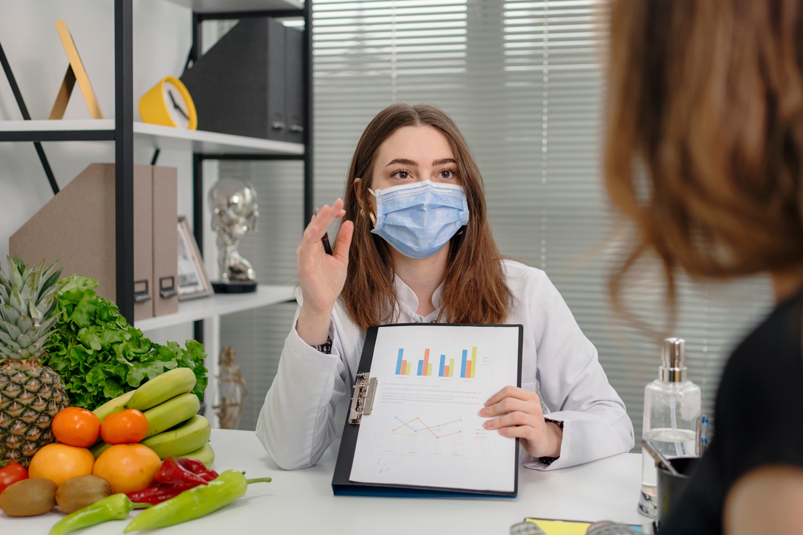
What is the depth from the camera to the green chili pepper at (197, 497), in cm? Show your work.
Edge pixels: (123, 532), (244, 474)
Physical span across the line of sight ≈ 20.5 cm
Span in pixels = √((244 - 123)² + (532 - 474)²) = 134 px
Focal length ≈ 760 px
Distance from the camera = focal length · physical span / span in pixels = 760 · 20.5 / 134 = 116.3 cm
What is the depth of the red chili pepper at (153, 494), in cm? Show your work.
Edge pixels: (130, 501), (182, 486)
Physical span across the line of sight ≈ 8.6 cm
Span in pixels = √((182 - 130)² + (501 - 486)²) = 54 px
Distance from the camera = focal length · physical span / span in pixels = 760 · 8.6 / 54 = 121.0 cm
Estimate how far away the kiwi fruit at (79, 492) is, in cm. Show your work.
Edge pixels: (56, 503), (107, 481)
Physical span across the line of sight ≈ 8.5 cm
Span in pixels = √((107 - 56)² + (503 - 481)²) = 56 px
Distance from the camera = focal length · physical span / span in pixels = 760 · 8.5 / 56 = 115.4 cm
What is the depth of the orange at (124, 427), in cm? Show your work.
Edge pixels: (100, 426), (148, 426)
Physical span across the line of sight ≈ 7.9 cm
Span in pixels = 148 - 100 = 48 px
Distance from the camera = focal length · physical span / span in pixels = 760 · 7.9 / 48 = 125.1 cm
